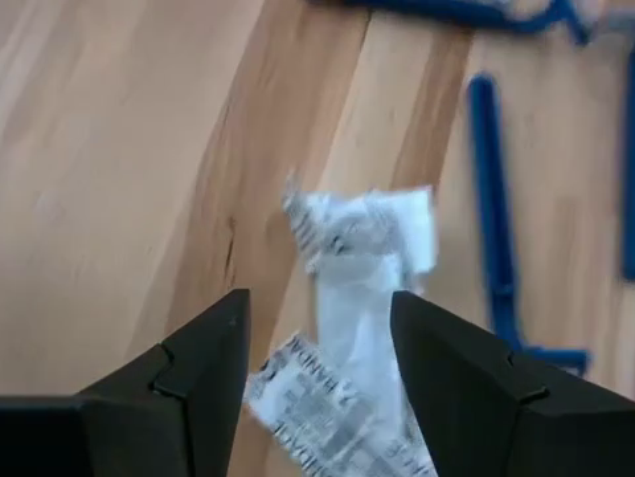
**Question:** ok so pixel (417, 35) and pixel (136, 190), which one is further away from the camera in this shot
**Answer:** pixel (417, 35)

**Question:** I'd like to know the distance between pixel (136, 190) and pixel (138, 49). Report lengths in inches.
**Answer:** ~2.3 inches

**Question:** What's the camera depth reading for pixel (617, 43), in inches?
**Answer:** ~8.0 inches

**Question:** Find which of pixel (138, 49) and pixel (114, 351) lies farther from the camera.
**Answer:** pixel (138, 49)

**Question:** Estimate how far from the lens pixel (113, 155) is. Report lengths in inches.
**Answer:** ~5.9 inches

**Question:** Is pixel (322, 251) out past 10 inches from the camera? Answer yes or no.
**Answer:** no

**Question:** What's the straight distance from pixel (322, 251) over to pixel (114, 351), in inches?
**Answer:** ~3.0 inches

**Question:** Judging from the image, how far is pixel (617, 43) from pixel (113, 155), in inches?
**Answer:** ~8.8 inches

